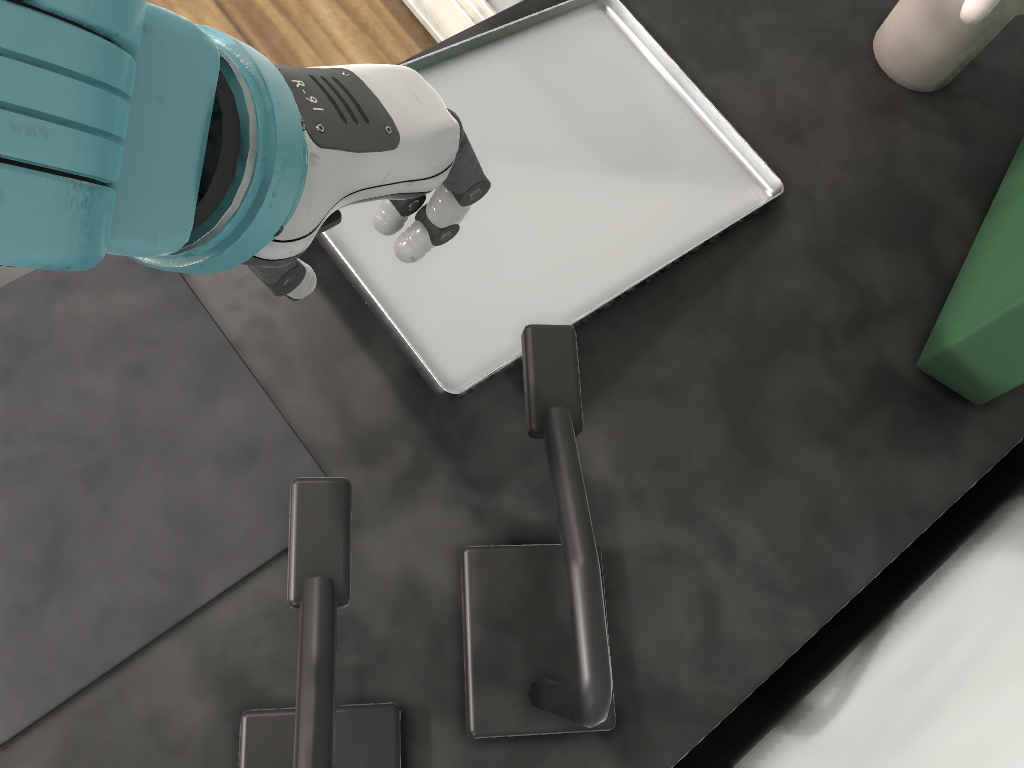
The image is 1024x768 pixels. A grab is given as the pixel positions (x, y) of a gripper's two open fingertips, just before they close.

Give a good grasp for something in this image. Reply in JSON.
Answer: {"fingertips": [[526, 521], [602, 511]]}

